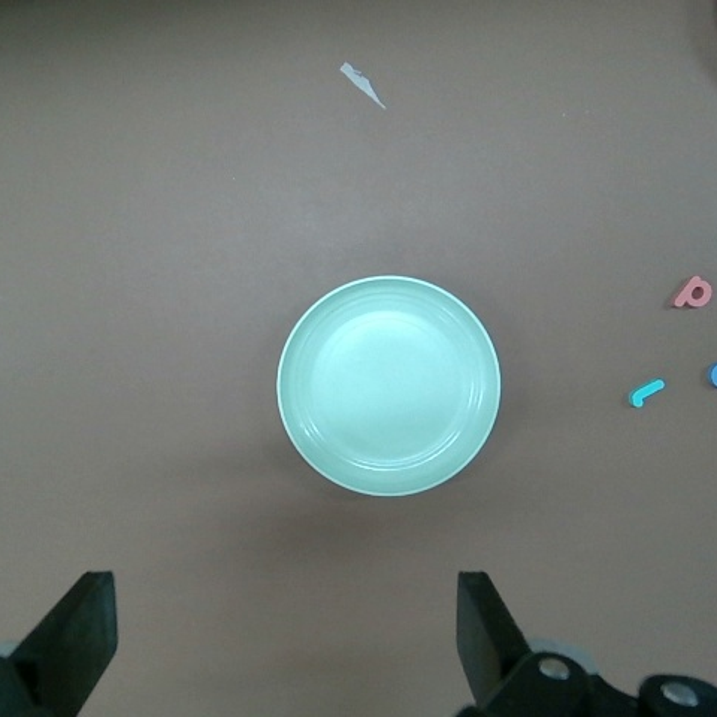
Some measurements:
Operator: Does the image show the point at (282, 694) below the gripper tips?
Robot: Yes.
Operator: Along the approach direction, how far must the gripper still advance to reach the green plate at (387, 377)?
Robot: The remaining forward travel before the fingers are even with the green plate is 37.1 cm.
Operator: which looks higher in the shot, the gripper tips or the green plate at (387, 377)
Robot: The green plate at (387, 377) is higher in the shot.
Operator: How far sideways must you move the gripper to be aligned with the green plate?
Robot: The side offset from the fingertips to the green plate works out to 6.8 cm right.
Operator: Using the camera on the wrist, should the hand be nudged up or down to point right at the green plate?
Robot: To point straight at the green plate, the robot's hand shifts in its camera picture up.
